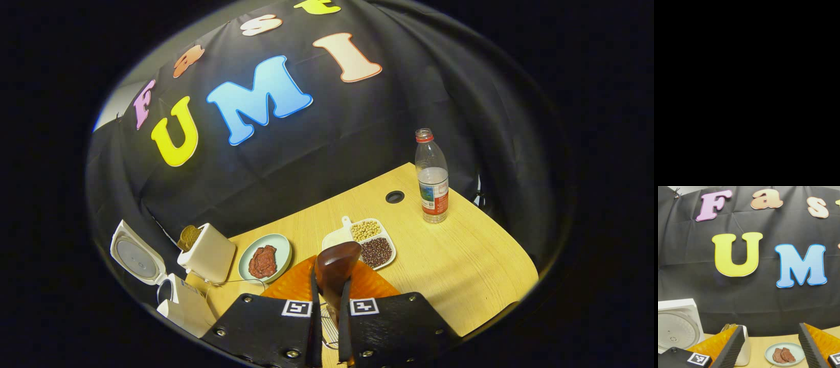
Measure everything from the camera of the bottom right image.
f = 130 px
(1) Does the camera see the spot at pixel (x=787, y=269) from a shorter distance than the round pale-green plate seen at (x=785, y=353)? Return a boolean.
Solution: false
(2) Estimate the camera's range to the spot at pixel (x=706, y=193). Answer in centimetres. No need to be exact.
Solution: ~85 cm
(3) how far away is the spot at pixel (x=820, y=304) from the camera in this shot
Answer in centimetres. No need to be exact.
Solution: ~76 cm
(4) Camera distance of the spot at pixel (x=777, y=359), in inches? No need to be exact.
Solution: ~19 in
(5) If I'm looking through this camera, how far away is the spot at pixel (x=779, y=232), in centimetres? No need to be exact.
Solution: ~79 cm
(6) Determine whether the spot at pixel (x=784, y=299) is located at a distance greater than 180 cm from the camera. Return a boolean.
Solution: false
